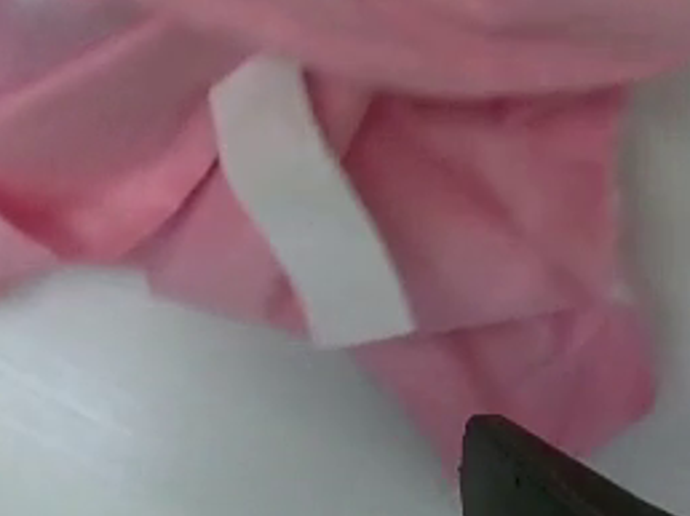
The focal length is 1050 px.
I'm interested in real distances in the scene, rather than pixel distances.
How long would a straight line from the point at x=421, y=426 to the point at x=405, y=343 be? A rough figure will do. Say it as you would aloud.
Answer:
Three centimetres
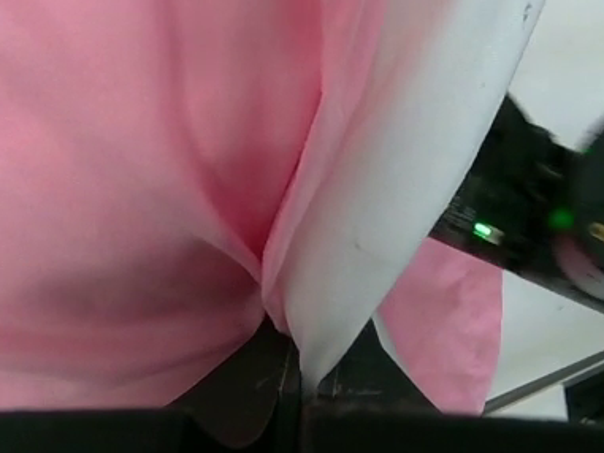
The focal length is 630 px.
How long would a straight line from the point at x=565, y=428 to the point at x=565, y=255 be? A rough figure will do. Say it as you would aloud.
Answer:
Seventeen centimetres
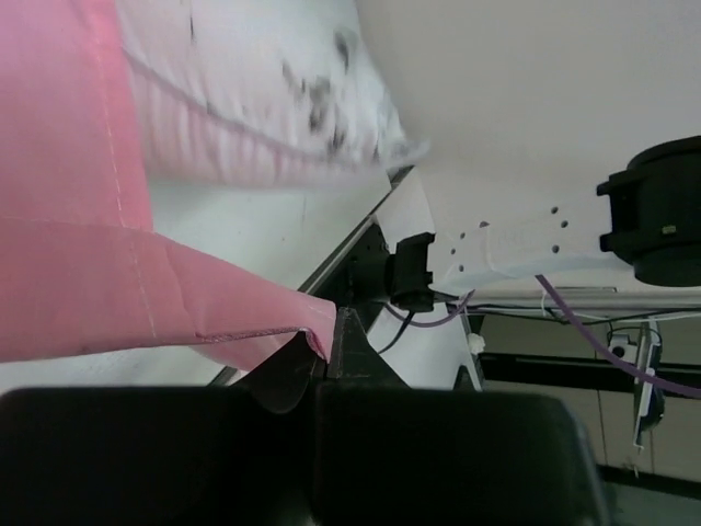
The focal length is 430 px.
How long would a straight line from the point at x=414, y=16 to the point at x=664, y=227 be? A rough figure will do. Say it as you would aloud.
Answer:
Fifty-one centimetres
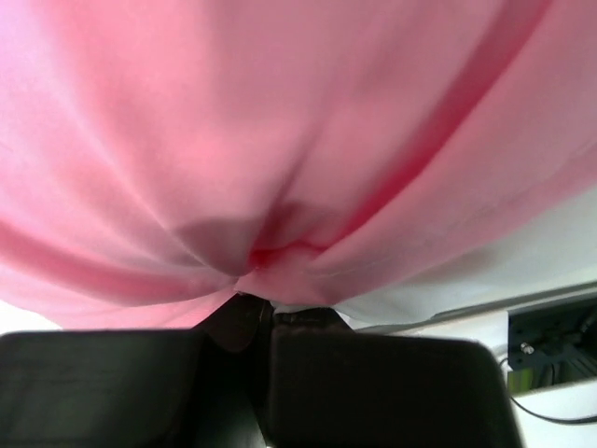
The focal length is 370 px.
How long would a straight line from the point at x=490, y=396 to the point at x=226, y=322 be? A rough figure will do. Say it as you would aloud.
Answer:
Six centimetres
